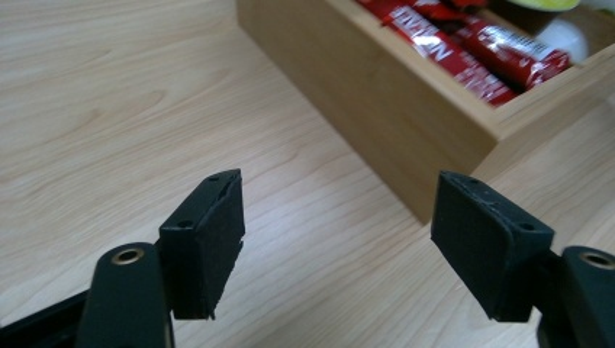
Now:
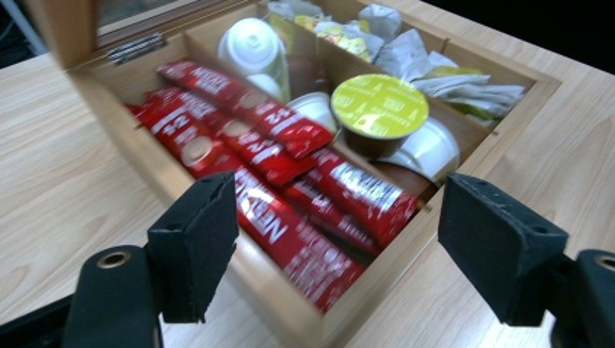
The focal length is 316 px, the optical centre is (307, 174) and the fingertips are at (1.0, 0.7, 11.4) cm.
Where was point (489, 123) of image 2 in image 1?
out of view
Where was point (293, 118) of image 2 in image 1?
out of view
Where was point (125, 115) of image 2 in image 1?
out of view
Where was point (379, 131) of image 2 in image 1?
[534, 2]
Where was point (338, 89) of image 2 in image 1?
out of view
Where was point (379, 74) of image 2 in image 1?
out of view
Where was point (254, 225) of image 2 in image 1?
[421, 46]
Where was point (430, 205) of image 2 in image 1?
[583, 63]
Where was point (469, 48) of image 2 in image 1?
out of view
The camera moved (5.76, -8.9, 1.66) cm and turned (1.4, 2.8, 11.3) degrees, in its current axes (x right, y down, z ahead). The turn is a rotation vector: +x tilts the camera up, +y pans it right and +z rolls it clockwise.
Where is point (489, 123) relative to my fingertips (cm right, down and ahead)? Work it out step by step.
Match in image 1: out of view, so can't triangulate
Depth by eye ≈ 19.6 cm
Right of the camera = (x − centre x) × depth ÷ focal length = (489 − 307) × 19.6 ÷ 316 = 11.3 cm
Down from the camera = (y − centre y) × depth ÷ focal length = (123 − 174) × 19.6 ÷ 316 = -3.2 cm
From the fingertips = (right, down, depth) − fingertips = (11.3, -3.2, 19.6) − (1.0, 0.7, 11.4) = (10.3, -3.9, 8.2) cm
Between the fingers? no
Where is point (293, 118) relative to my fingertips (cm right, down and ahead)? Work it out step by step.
Match in image 1: out of view, so can't triangulate
Depth by eye ≈ 16.7 cm
Right of the camera = (x − centre x) × depth ÷ focal length = (293 − 307) × 16.7 ÷ 316 = -0.7 cm
Down from the camera = (y − centre y) × depth ÷ focal length = (118 − 174) × 16.7 ÷ 316 = -3.0 cm
From the fingertips = (right, down, depth) − fingertips = (-0.7, -3.0, 16.7) − (1.0, 0.7, 11.4) = (-1.7, -3.7, 5.3) cm
Between the fingers? no
